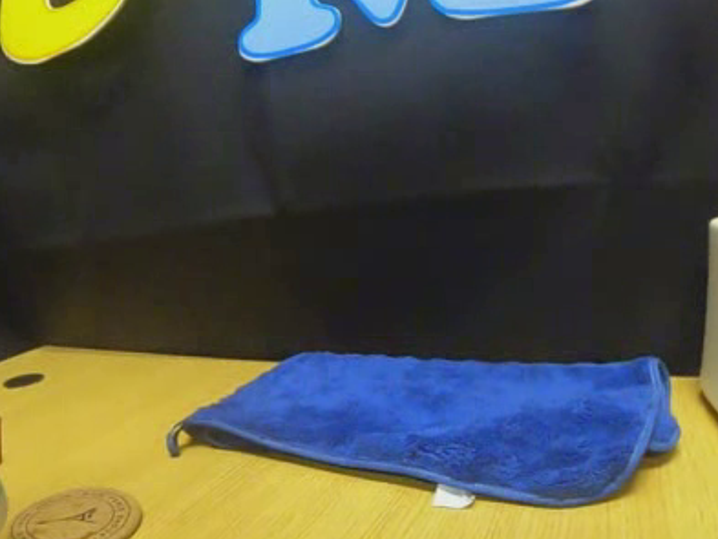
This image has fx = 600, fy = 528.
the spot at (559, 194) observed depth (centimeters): 50.0
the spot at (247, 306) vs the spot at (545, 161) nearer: spot at (545, 161)
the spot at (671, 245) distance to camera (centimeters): 47.1
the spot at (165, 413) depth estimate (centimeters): 51.9
